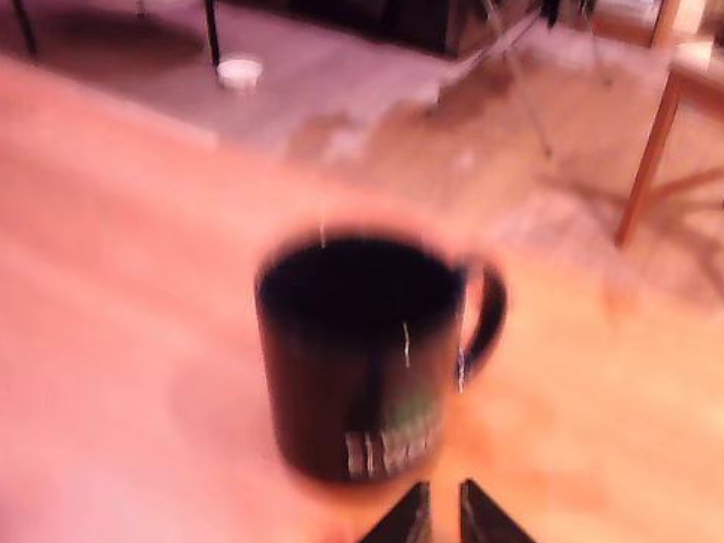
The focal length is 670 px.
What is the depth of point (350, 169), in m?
1.939
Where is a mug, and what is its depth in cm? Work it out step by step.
Position in the image: (359, 310)
Endpoints: (381, 235), (381, 477)
Span in the image = 477 − 235 = 242 px
Actual span ≈ 10.3 cm
Depth = focal length × actual span / span in the image = 670 × 10.3 / 242 = 28.5 cm
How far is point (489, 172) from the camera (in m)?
1.974
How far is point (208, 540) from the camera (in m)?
0.281
